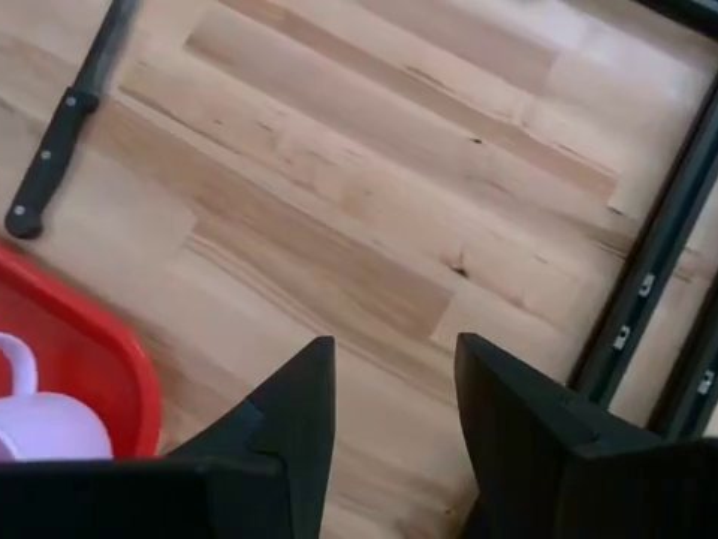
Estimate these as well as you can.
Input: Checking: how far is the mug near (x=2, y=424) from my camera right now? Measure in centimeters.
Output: 21.2 cm.
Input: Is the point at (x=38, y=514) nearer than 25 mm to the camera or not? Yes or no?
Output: No.
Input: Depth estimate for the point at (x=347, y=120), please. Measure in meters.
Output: 0.325 m.
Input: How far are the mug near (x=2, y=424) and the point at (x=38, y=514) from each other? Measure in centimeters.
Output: 22.9 cm.
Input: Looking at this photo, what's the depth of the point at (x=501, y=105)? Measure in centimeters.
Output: 32.7 cm.
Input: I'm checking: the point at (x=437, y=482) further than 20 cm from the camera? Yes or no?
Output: Yes.
